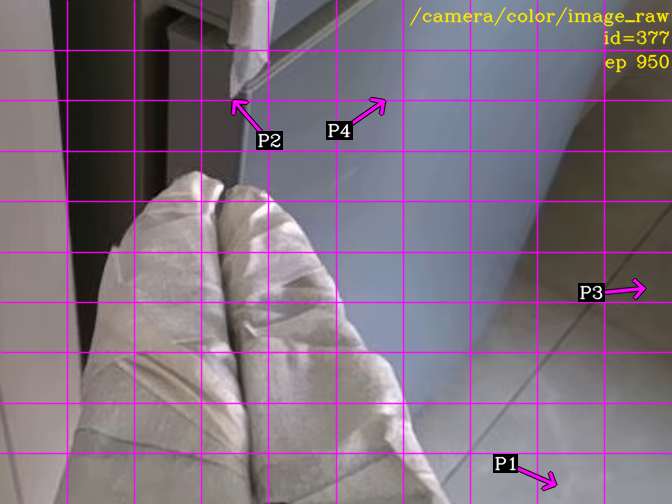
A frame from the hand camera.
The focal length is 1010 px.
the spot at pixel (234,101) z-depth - 0.46 meters
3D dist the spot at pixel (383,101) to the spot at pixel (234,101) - 0.16 meters
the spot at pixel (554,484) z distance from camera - 1.28 meters
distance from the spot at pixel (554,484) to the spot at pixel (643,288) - 0.35 meters
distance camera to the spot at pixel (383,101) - 0.60 meters
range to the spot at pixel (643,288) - 1.49 meters
